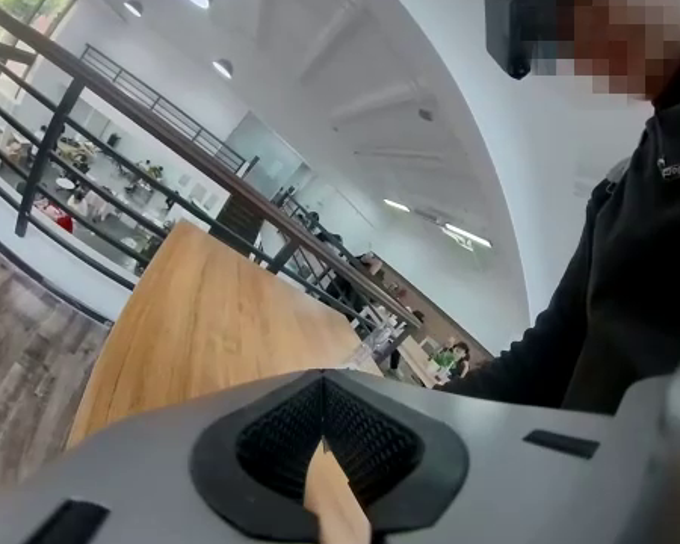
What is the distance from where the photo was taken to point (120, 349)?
10.08 inches

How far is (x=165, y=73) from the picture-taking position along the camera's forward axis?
9.952 ft

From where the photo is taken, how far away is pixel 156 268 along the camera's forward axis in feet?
1.484

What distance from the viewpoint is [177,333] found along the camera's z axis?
0.379m

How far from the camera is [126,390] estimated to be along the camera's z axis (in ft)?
0.730

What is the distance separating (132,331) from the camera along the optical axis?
0.296 metres

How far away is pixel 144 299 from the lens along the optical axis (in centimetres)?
36.2
